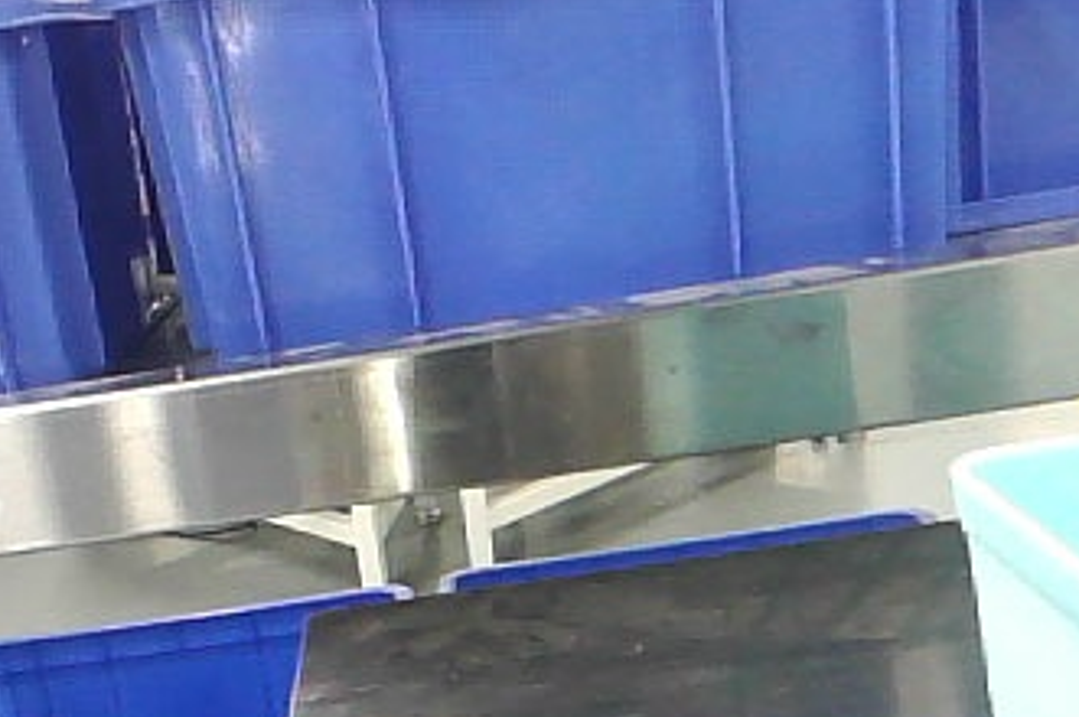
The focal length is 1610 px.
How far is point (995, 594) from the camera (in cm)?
37.0
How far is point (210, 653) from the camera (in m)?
1.450
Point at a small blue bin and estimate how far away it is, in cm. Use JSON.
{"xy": [604, 92], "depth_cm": 65.1}
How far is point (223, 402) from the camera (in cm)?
62.9
